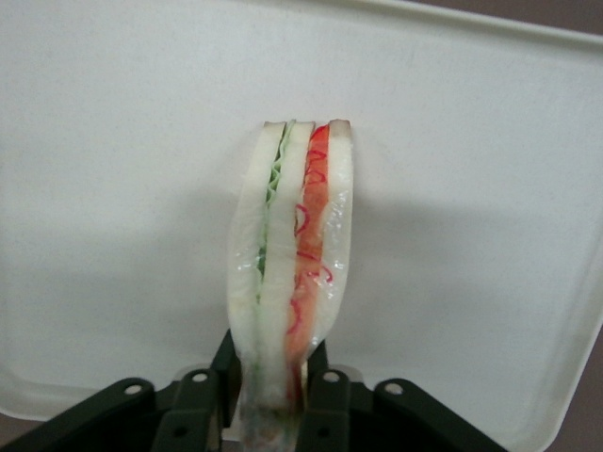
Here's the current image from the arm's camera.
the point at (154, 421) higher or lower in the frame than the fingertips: lower
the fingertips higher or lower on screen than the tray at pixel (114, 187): lower
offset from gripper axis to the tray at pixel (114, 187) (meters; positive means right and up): -0.094, 0.069
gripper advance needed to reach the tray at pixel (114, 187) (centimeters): 5.3
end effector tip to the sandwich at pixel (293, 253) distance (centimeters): 5.3
